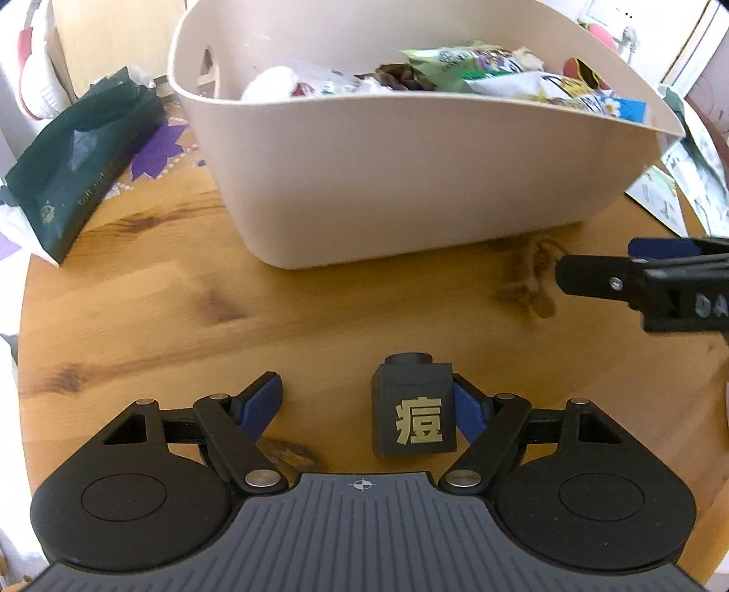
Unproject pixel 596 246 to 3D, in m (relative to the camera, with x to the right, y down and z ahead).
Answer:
(0.186, -0.043, 0.225)

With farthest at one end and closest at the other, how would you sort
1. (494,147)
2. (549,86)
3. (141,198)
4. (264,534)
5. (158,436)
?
(141,198), (549,86), (494,147), (158,436), (264,534)

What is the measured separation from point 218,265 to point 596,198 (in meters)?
0.24

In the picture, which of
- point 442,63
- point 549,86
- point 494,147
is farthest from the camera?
point 442,63

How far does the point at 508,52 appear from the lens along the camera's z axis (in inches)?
7.70

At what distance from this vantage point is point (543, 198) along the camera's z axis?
15.8 centimetres

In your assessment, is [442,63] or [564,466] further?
[442,63]

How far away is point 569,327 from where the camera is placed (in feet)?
0.64

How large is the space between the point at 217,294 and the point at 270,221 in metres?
0.07

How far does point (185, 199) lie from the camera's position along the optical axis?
204 mm

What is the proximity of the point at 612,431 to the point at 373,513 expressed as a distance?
67 millimetres

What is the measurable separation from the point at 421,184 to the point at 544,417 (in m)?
0.09

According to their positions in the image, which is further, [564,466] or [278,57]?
[278,57]

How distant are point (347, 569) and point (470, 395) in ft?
0.28

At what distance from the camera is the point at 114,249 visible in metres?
0.18

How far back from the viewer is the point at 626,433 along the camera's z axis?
65 mm

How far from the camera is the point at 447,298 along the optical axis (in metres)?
0.19

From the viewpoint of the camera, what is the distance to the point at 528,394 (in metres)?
0.17

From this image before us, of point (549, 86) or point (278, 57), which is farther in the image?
point (278, 57)

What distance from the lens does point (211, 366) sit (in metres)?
0.16

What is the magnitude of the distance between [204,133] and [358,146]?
49 mm

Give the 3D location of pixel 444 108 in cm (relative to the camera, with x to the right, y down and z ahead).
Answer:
(2.4, -5.6, 8.6)

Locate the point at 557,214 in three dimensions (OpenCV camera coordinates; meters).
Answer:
(0.122, -0.054, 0.186)
